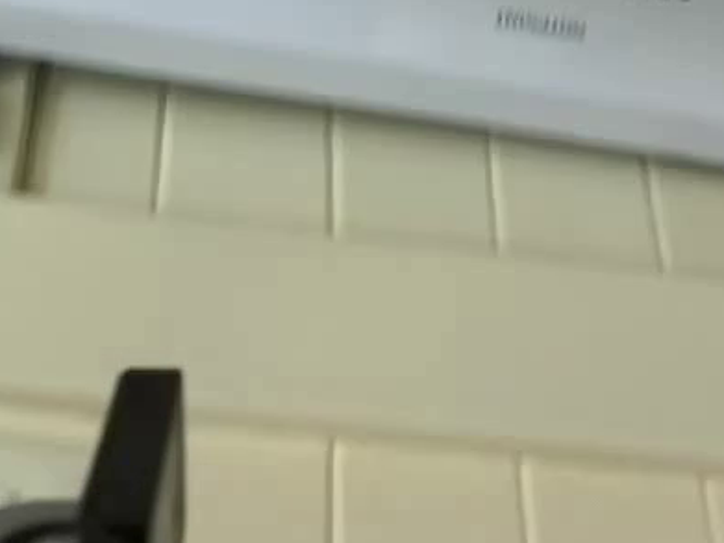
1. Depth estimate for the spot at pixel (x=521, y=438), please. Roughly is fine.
About 581 mm.
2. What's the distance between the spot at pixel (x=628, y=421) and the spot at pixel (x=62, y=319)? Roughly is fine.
Looks like 248 mm.
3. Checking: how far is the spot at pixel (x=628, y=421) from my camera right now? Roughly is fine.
It's 597 mm away.
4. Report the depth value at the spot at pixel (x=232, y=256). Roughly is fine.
Its depth is about 602 mm.
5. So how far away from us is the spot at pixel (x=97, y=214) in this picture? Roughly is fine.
I'd estimate 600 mm.
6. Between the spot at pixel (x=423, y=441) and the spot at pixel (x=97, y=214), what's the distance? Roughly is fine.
Roughly 175 mm.
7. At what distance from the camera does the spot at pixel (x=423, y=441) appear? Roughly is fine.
Close to 577 mm.
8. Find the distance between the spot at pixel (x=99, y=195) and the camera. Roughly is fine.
623 mm.
